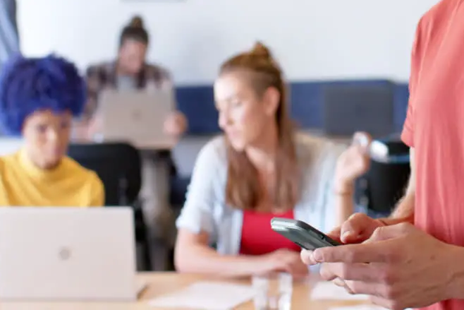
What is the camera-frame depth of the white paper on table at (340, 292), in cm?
303.7
